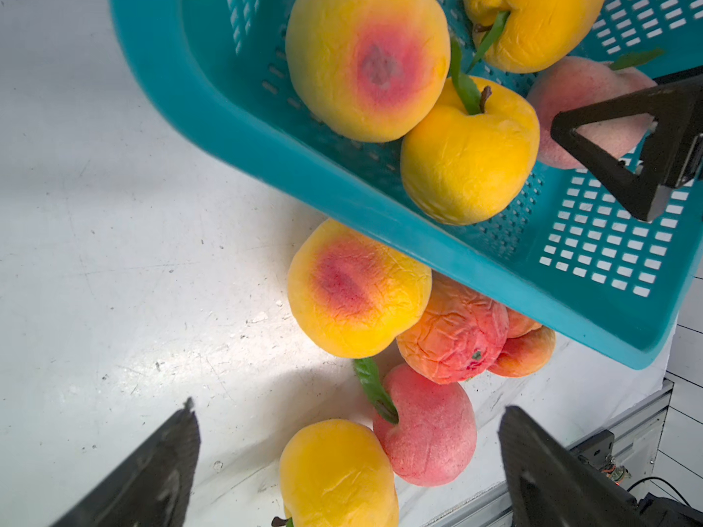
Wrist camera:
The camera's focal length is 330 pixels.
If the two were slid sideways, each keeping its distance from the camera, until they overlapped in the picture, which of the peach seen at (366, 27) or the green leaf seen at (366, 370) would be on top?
The peach.

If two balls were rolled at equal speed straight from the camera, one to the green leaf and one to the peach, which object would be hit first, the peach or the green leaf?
The peach.

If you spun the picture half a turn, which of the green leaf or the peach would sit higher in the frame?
The green leaf.

